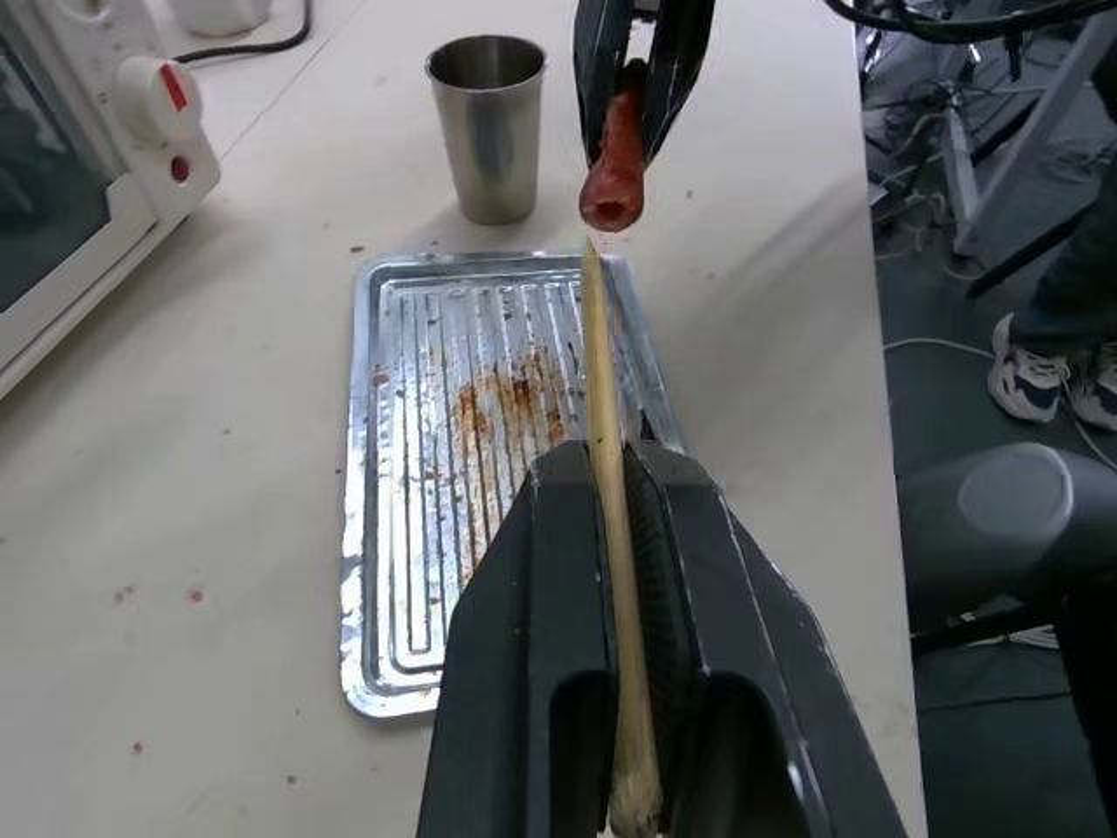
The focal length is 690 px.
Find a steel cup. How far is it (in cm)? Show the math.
Position in the image: (487, 128)
Edges: (485, 35), (485, 224)
Size in pixels = 224 - 35 = 189 px
True size ~ 9.8 cm
Depth = focal length * true size / size in pixels = 690 * 9.8 / 189 = 35.8 cm
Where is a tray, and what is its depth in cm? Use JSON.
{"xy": [393, 524], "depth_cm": 26.3}
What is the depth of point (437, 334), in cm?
32.6
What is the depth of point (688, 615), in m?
0.063
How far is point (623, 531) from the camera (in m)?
0.081
